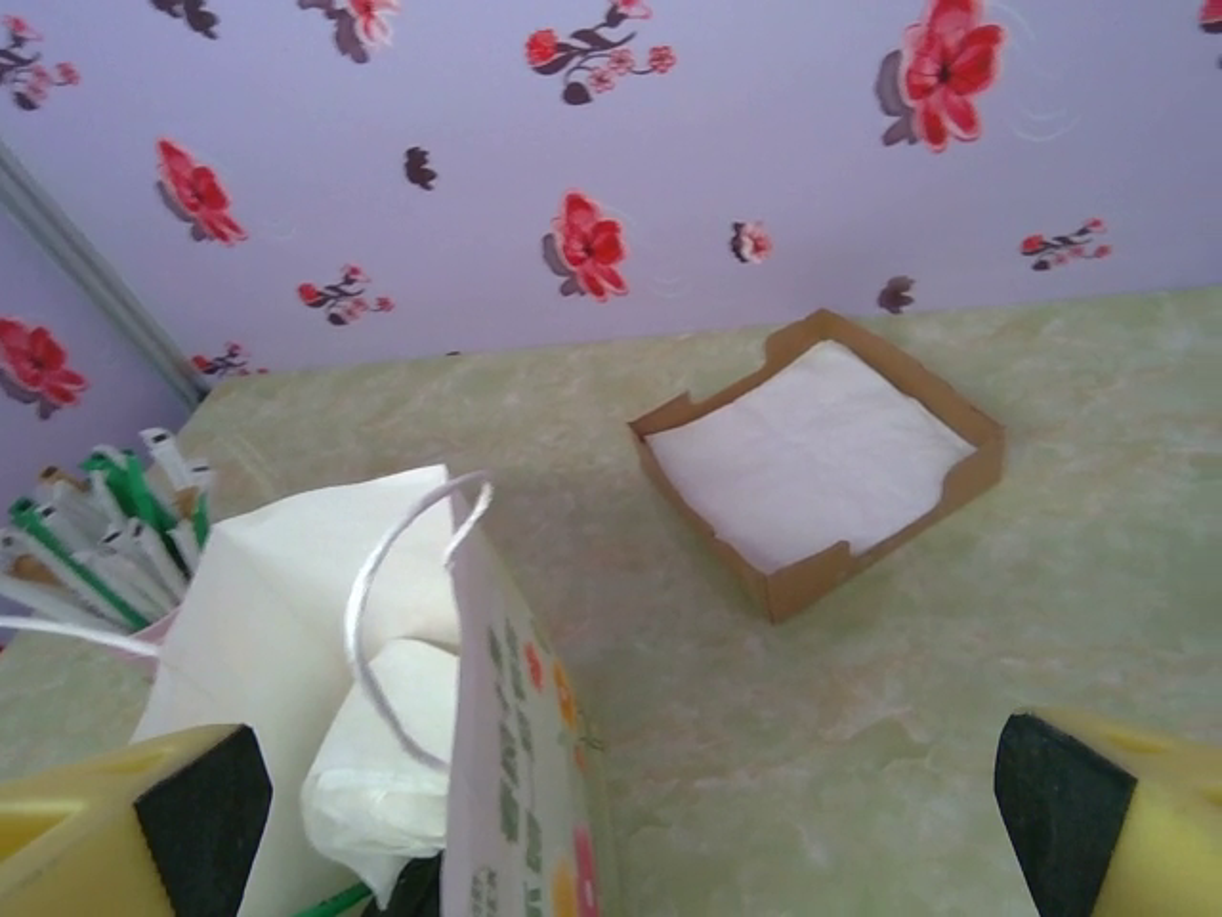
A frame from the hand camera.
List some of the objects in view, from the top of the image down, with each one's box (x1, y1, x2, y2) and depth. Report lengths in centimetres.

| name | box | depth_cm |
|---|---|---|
| brown cardboard tray | [628, 309, 1004, 623] | 49.9 |
| white napkin | [647, 340, 974, 573] | 58.7 |
| white paper gift bag | [134, 466, 458, 917] | 33.7 |
| white napkin | [302, 640, 458, 907] | 32.3 |

